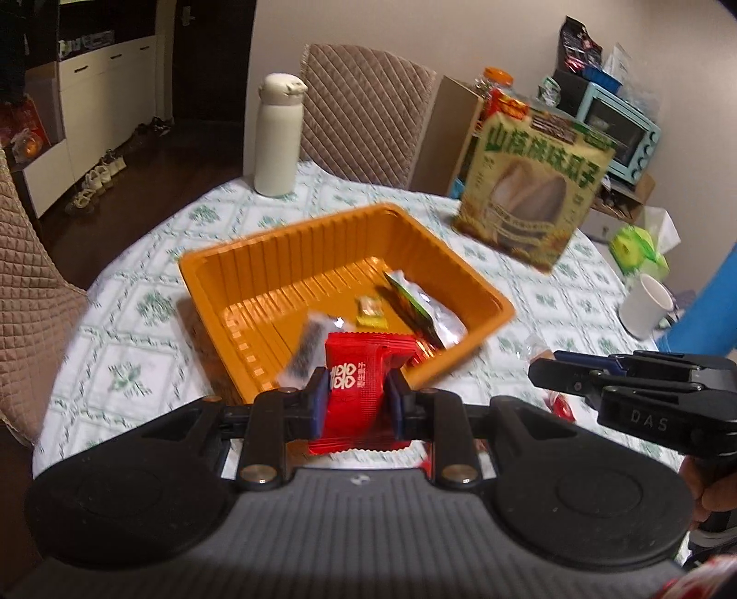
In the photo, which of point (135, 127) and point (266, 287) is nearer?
point (266, 287)

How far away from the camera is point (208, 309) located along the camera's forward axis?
0.255 meters

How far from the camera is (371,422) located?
0.133 meters

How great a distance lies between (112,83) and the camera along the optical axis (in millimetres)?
1523

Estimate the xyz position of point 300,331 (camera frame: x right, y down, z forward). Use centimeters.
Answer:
(-6.0, 4.0, 33.8)

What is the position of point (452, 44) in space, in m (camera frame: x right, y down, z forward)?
(0.344, -0.919, 1.002)

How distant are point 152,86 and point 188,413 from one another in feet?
10.120

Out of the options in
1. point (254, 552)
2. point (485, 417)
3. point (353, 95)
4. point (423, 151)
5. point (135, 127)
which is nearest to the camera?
point (254, 552)

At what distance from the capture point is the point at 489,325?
0.306 m

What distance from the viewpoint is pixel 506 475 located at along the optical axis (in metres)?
0.056

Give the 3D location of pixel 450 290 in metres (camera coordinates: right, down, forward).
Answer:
(0.101, -0.001, 0.377)

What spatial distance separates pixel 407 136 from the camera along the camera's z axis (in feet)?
3.461

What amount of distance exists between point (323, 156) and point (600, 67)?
1.212 meters

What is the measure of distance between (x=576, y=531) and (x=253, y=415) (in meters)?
0.080

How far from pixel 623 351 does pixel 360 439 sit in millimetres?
494

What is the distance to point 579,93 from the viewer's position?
876mm

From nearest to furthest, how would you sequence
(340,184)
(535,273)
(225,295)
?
(225,295)
(535,273)
(340,184)

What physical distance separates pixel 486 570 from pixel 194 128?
10.318 ft

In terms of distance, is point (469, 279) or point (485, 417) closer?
point (485, 417)

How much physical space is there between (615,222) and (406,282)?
1234 mm

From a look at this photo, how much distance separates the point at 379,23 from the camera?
95.6 cm

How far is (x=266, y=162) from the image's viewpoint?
1.546 feet

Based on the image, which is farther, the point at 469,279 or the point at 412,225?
the point at 412,225
